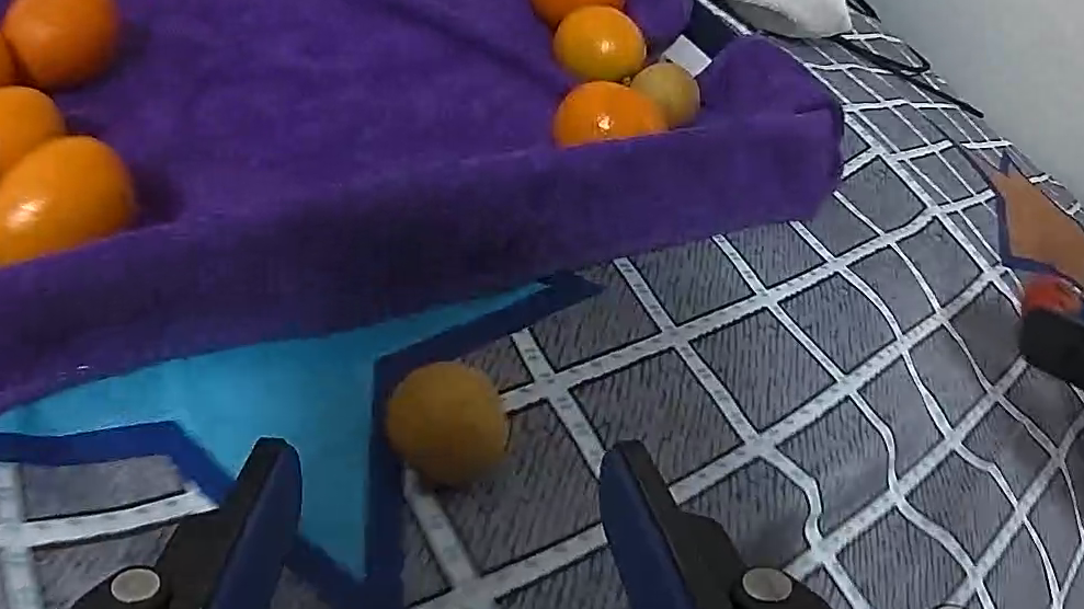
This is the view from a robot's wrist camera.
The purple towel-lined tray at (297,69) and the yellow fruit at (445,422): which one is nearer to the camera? The yellow fruit
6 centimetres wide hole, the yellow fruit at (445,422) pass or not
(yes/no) Yes
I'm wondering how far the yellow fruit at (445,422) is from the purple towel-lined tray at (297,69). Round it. 14 centimetres
